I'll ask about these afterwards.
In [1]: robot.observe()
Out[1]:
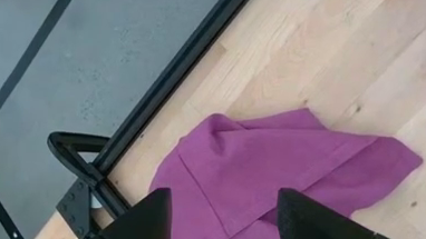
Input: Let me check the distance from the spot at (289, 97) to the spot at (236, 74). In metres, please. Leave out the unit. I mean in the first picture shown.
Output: 0.064
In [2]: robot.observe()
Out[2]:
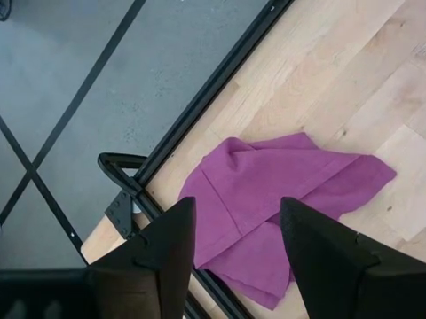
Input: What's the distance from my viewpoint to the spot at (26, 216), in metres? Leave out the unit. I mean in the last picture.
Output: 1.904
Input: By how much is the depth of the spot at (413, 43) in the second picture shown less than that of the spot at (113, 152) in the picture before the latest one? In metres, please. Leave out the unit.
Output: 0.117
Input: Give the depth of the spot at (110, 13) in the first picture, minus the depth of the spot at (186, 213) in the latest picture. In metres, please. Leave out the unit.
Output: 1.443
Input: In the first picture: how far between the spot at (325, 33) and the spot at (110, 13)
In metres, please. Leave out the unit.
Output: 1.323
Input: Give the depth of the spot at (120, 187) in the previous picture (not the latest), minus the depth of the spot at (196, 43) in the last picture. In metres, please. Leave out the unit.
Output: -0.946
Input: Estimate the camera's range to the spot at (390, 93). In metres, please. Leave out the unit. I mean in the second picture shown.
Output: 0.334
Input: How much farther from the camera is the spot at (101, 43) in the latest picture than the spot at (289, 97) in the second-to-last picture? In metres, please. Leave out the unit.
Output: 1.289
